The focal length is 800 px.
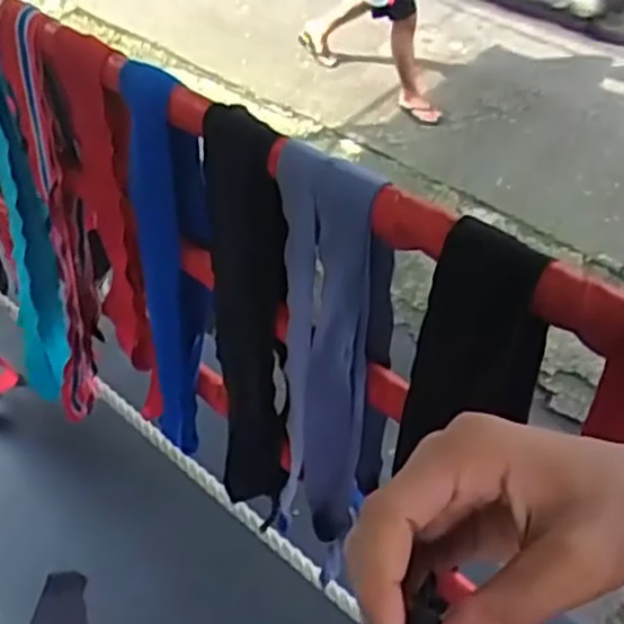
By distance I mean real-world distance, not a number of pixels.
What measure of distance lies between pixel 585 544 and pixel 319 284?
1.692 feet

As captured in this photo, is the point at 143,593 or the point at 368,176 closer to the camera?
the point at 368,176

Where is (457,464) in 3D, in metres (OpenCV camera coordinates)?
(0.048, 0.050, 0.267)

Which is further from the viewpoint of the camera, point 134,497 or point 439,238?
point 134,497

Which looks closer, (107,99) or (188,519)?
(107,99)

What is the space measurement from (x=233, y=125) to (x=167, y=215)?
0.207m

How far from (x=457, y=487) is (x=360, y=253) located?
40.3 centimetres

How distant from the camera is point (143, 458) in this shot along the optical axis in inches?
63.89

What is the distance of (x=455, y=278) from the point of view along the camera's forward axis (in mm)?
583

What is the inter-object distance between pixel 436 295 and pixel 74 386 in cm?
93.8

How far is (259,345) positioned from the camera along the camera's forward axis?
92.8 cm

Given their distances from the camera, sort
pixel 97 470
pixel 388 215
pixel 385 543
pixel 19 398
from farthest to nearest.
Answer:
1. pixel 19 398
2. pixel 97 470
3. pixel 388 215
4. pixel 385 543

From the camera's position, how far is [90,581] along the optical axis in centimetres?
154.4

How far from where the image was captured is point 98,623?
1.498 metres

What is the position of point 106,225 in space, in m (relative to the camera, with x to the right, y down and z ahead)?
(-0.266, -0.112, 1.039)

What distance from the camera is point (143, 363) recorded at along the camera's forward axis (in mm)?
1198

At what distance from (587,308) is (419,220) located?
0.469ft

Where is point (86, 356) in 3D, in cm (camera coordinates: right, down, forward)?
(-37.4, 7.3, 133.7)

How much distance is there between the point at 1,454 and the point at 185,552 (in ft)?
1.742

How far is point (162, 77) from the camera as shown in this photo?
805 millimetres

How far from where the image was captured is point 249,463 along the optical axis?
42.01 inches

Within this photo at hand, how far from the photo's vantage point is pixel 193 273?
97.7 cm

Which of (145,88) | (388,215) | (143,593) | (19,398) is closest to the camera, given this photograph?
(388,215)
